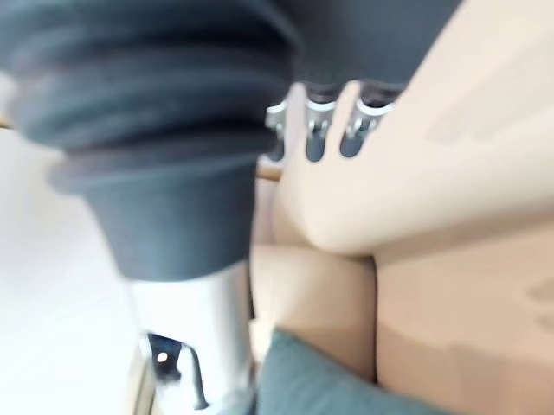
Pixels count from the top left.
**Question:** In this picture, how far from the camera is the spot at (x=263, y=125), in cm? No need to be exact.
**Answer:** 6 cm

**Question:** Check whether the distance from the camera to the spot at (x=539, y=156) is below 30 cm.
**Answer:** yes

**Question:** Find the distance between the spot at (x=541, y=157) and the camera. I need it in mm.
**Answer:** 127 mm

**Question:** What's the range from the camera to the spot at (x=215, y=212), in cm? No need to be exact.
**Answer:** 7 cm

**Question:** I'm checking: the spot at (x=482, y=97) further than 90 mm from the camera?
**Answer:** yes

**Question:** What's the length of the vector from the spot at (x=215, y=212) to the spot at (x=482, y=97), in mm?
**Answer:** 156 mm

